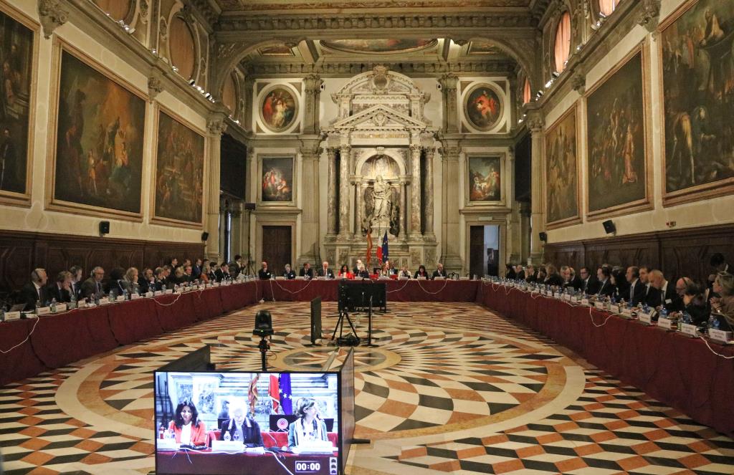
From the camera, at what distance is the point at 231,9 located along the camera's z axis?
1705cm

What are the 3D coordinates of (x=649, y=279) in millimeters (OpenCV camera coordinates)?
(4137, 608, 7156)

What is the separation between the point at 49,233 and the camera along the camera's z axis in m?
9.04

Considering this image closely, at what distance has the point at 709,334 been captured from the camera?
177 inches

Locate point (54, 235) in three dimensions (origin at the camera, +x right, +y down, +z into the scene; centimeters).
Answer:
(-586, -4, 919)

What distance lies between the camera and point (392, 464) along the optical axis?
3674mm

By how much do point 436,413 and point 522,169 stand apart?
16093 mm

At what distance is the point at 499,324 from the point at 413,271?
1023cm

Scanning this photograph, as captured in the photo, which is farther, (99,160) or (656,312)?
(99,160)

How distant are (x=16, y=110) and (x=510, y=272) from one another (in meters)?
13.4

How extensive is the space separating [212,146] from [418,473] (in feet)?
50.9

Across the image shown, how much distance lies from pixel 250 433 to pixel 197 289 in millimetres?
9413

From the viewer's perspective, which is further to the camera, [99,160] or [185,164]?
[185,164]

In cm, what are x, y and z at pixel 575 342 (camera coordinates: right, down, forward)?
(327, 165, 766)

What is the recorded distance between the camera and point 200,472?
2.26 metres

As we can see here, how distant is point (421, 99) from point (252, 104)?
24.6ft

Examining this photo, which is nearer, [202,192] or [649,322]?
[649,322]

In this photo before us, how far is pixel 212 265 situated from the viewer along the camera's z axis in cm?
1509

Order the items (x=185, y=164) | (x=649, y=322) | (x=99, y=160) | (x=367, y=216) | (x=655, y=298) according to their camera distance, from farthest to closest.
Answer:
1. (x=367, y=216)
2. (x=185, y=164)
3. (x=99, y=160)
4. (x=655, y=298)
5. (x=649, y=322)

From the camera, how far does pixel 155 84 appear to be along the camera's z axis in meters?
12.8

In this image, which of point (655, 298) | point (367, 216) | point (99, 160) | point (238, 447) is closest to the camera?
point (238, 447)

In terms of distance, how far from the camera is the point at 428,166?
70.7 ft

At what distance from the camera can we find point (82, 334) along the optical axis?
700 centimetres
